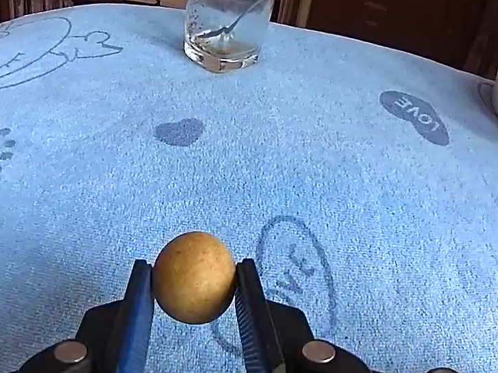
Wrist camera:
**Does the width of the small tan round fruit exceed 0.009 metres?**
yes

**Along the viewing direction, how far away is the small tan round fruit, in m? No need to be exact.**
0.11 metres

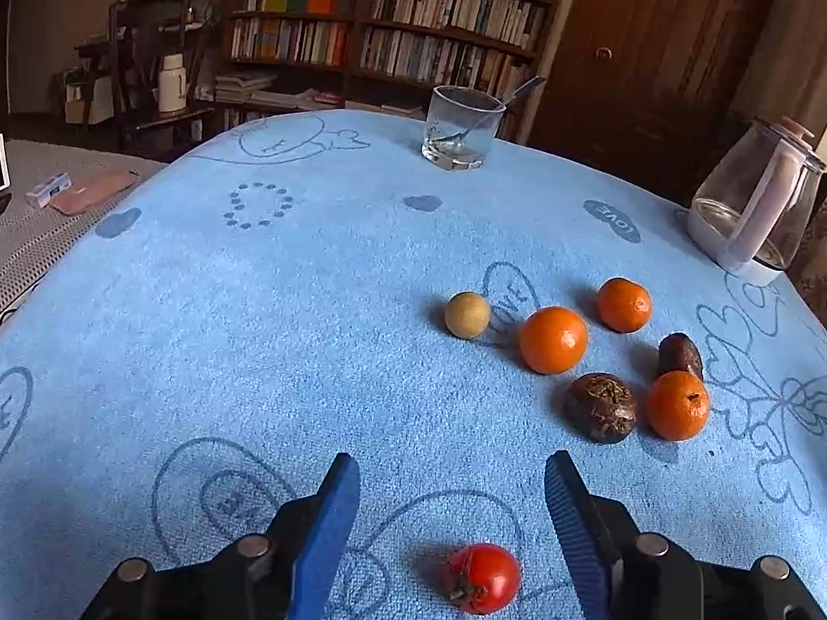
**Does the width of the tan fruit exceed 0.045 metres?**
no

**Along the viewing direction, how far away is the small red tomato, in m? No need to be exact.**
0.13 metres

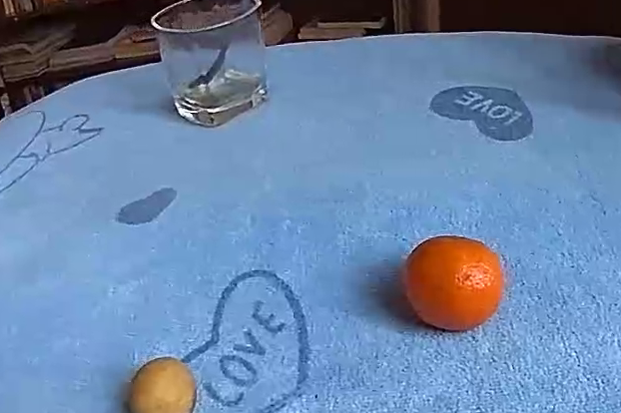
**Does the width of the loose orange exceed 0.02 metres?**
yes

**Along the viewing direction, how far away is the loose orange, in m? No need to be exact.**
0.22 metres

